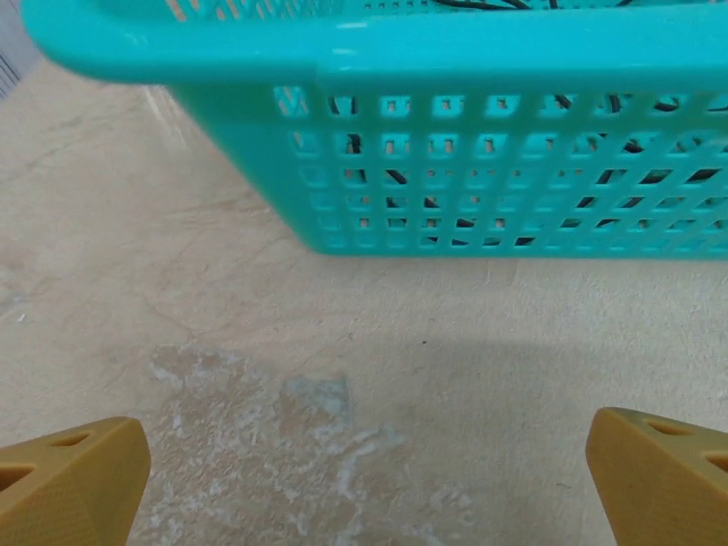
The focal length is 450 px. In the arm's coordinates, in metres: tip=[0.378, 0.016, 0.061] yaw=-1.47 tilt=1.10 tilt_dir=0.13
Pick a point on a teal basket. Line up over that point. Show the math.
Teal basket: pixel (403, 127)
Where the gripper would land: (372, 478)
Gap right in the picture ≈ 0.010 m
Gap up in the picture ≈ 0.052 m
Picture right, in the arm's axes = (cos(yaw), sin(yaw)) = (cos(-1.47), sin(-1.47)) = (0.101, -0.995)
Picture up, in the arm's axes = (-sin(yaw), cos(yaw)) = (0.995, 0.101)
Move = gap right · picture right + gap up · picture up = 0.010 · (0.101, -0.995) + 0.052 · (0.995, 0.101) = (0.053, -0.005) m
New position = tip + move = (0.378, 0.016) + (0.053, -0.005) = (0.431, 0.011) m
Distance to move = √(0.053² + (-0.005)²) = 0.053 m
Lined up to begin with (within 0.02 m)? 0.053 ≥ 0.02, so no
